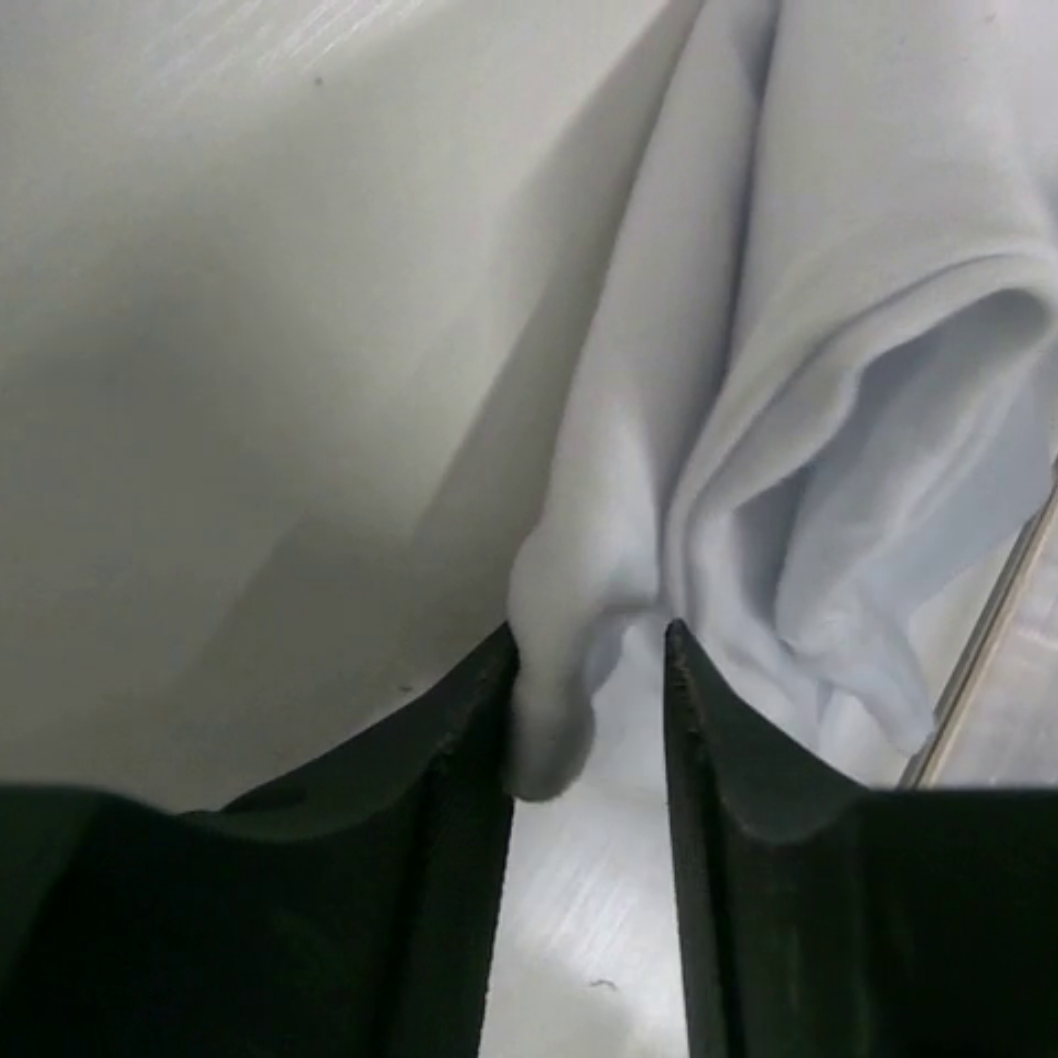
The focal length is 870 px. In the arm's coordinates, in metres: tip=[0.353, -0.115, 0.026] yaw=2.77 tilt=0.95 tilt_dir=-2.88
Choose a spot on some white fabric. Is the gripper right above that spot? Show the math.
White fabric: pixel (799, 439)
Spot straight below the gripper: (590, 633)
Gap right in the image ≈ 0.021 m
Gap up in the image ≈ 0.035 m
Image right, in the arm's axes = (cos(yaw), sin(yaw)) = (cos(2.77), sin(2.77)) = (-0.932, 0.363)
Image up, in the arm's axes = (-sin(yaw), cos(yaw)) = (-0.363, -0.932)
Move = gap right × image right + gap up × image up = 0.021 × (-0.932, 0.363) + 0.035 × (-0.363, -0.932) = (-0.032, -0.025) m
Target = tip + move = (0.353, -0.115) + (-0.032, -0.025) = (0.321, -0.140) m
Length of the move = √((-0.032)² + (-0.025)²) = 0.041 m
Lined up (within 0.02 m)? 0.041 ≥ 0.02, so no
